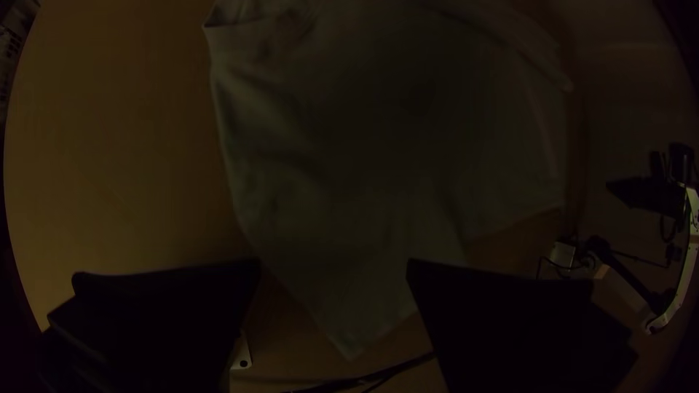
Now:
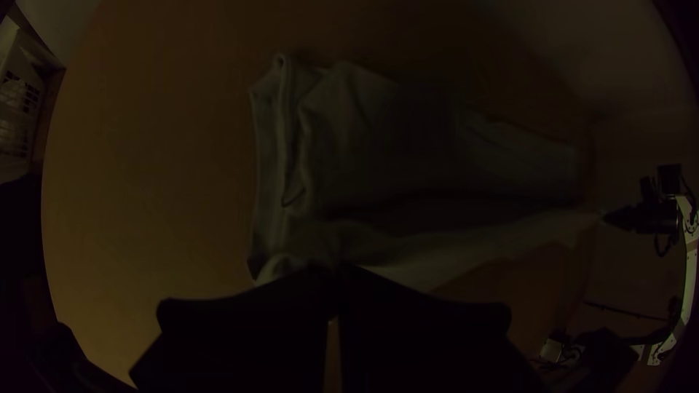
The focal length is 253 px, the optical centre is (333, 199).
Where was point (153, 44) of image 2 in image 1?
out of view
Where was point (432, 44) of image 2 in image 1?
out of view
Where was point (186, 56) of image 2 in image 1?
out of view
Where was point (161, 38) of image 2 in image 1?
out of view
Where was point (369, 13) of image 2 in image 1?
out of view
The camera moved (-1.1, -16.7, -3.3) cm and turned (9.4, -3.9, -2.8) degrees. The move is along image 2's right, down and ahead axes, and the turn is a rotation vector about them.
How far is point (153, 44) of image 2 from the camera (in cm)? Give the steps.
Match in image 1: out of view, so can't triangulate
Depth ≈ 18.6 cm
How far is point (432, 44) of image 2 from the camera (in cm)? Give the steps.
Match in image 1: out of view, so can't triangulate
Depth ≈ 26.7 cm
